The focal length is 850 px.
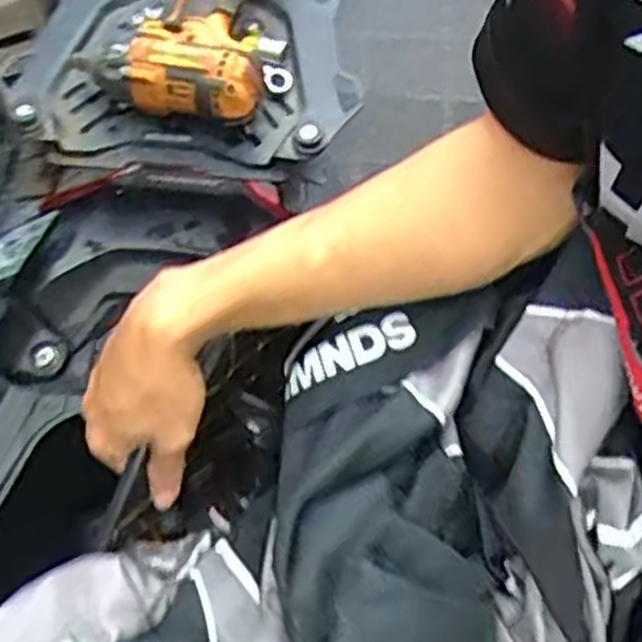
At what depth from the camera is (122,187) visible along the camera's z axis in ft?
2.282

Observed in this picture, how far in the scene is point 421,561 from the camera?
0.433m

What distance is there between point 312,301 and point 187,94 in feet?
0.702

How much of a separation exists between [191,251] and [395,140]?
1.278 m

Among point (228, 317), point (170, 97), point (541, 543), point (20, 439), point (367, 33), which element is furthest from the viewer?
point (367, 33)

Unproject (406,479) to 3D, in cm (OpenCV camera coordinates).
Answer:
(4.6, 8.6, 47.4)

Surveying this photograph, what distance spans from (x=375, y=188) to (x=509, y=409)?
0.143 meters

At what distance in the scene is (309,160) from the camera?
0.636 metres

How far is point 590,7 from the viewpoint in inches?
13.03

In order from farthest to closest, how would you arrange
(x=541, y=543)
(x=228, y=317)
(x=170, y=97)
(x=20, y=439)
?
(x=20, y=439) → (x=170, y=97) → (x=228, y=317) → (x=541, y=543)

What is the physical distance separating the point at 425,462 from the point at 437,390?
0.133 feet

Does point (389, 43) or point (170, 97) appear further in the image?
point (389, 43)

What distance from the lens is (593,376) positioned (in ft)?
1.414

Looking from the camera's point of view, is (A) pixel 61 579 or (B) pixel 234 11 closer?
(A) pixel 61 579

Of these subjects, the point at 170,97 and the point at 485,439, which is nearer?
the point at 485,439

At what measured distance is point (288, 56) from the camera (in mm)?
655

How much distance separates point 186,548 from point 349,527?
157mm

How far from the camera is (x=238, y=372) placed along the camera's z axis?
0.575 m

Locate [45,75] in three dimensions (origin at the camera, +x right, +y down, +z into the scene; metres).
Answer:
(-0.221, -0.197, 0.659)

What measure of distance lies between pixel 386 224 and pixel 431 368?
0.286 ft

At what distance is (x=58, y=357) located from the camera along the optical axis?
0.692m

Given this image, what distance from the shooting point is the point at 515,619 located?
477 mm

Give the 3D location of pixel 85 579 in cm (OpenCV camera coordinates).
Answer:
(-13.6, 14.9, 49.5)
